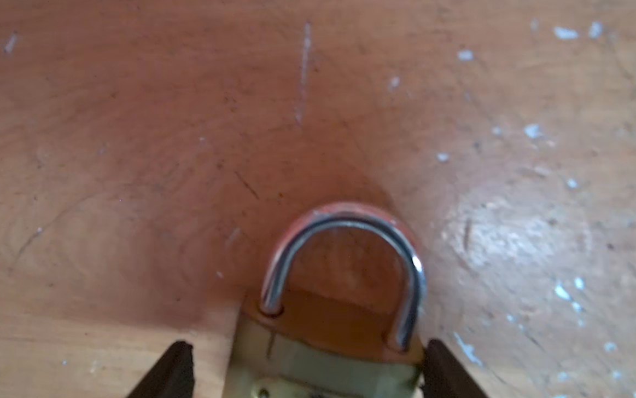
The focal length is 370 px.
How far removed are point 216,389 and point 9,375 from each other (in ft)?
0.234

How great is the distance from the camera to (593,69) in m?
0.081

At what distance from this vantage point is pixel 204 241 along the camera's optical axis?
103 millimetres

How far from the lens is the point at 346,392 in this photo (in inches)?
3.80

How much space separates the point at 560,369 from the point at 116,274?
129 millimetres

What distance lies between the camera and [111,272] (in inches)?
4.30

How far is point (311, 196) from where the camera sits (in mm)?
96

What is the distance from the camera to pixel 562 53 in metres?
0.080

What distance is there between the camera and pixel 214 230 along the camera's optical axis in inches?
4.01

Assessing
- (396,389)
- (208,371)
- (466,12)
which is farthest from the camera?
(208,371)

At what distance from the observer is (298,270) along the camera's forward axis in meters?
0.104

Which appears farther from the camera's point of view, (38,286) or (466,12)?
(38,286)

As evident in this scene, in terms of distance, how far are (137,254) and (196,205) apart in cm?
2.4

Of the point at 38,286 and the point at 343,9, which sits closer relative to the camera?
the point at 343,9

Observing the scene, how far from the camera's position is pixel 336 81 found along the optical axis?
0.085 m

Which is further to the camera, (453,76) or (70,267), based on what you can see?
(70,267)

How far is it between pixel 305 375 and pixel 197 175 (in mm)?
54

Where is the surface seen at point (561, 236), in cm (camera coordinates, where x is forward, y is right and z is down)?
(9.7, 6.1, 0.8)

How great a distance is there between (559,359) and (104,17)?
0.478 ft

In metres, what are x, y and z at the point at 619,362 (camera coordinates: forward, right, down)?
(0.109, 0.081, 0.040)

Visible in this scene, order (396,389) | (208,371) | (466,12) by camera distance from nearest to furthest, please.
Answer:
(466,12) → (396,389) → (208,371)

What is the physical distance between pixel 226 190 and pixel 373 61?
48 mm

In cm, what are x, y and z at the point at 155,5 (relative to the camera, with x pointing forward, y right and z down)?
(8.1, -3.8, -4.3)
